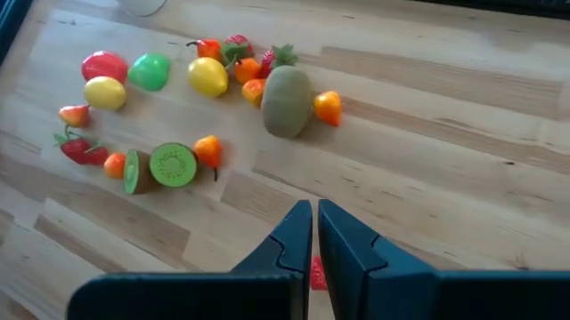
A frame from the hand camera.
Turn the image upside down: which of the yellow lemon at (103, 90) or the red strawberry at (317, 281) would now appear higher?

the red strawberry

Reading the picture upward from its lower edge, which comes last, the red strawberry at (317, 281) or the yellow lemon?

the yellow lemon

